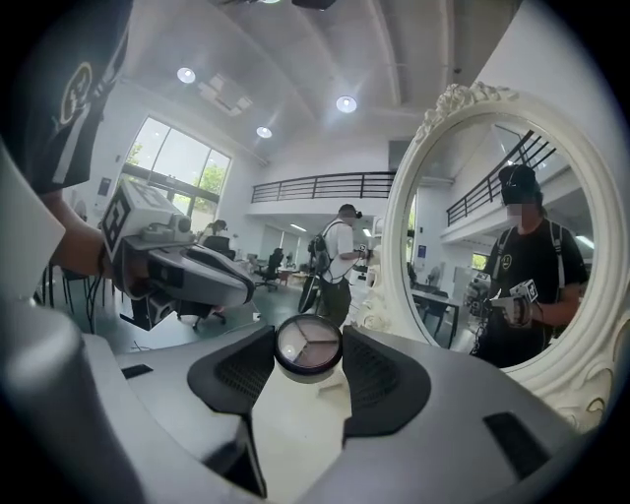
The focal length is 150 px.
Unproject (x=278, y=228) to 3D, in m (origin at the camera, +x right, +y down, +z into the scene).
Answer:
(-1.499, -1.025, 6.273)

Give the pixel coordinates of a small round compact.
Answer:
(307, 347)

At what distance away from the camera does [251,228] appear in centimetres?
585.5

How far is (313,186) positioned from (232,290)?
4850 millimetres

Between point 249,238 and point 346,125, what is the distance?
5.37 m

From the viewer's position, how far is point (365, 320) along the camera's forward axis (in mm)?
441

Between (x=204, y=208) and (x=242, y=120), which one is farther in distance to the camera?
(x=204, y=208)

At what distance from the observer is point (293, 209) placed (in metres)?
4.72

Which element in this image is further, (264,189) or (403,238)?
(264,189)

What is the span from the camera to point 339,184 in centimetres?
412.0

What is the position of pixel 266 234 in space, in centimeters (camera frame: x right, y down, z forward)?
(-196.9, -75.8, 611.6)

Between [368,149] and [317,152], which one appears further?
[317,152]

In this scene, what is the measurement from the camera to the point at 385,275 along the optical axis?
0.41 metres

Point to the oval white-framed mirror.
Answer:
(511, 265)

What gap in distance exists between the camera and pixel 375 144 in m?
3.75

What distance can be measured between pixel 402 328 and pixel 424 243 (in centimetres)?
502.0

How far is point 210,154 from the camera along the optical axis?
3.99m

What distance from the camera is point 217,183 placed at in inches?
179.42

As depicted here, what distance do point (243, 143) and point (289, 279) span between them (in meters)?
5.33
